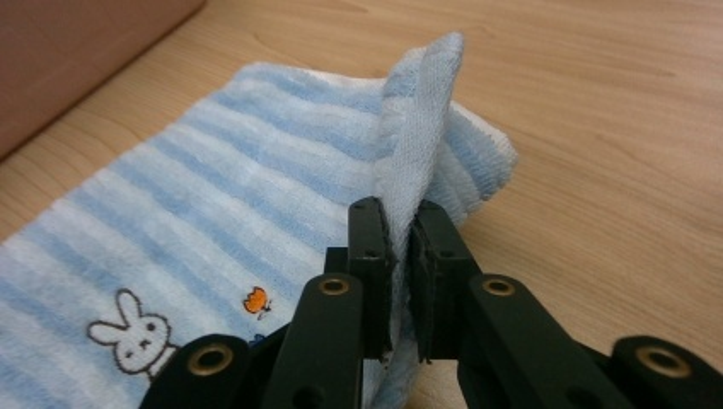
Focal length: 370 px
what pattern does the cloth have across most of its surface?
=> Light blue and white stripes
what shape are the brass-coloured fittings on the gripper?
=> They are round rings with a hole in the middle.
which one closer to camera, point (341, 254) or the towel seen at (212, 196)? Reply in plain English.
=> The closer one is point (341, 254).
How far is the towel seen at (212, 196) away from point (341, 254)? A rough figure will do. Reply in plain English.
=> 3 inches or so.
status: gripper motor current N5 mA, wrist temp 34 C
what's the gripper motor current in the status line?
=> N5 mA
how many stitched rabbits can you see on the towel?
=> There is one stitched rabbit.
